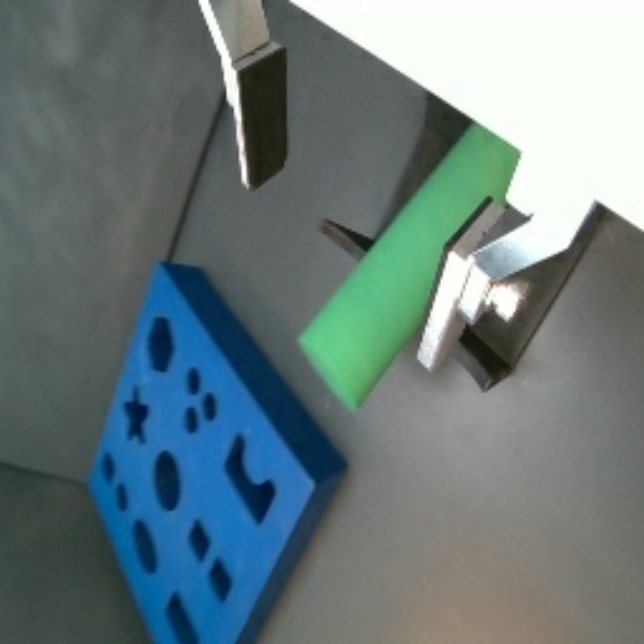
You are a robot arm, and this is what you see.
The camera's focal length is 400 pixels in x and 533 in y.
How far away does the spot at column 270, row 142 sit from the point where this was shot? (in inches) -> 6.4
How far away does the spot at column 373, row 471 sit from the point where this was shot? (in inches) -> 12.1
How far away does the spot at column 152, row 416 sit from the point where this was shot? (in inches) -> 15.1
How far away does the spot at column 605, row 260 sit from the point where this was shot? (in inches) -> 8.9
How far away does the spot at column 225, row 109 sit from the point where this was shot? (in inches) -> 15.8
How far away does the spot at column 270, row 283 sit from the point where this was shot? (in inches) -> 14.5
